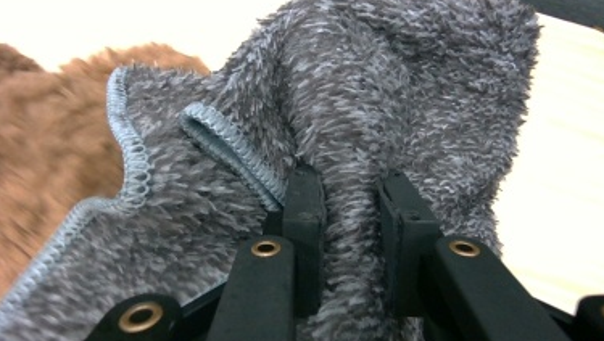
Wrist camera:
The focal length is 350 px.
the grey cloth at 359,98 to the point at 264,188 straight line = 4 cm
camera depth of the grey cloth at 359,98 = 9 cm
depth of the point at 506,206 = 24 cm
which farther the point at 530,275 vs the point at 165,41 = the point at 165,41
the point at 264,188 distance from viewpoint = 9 cm
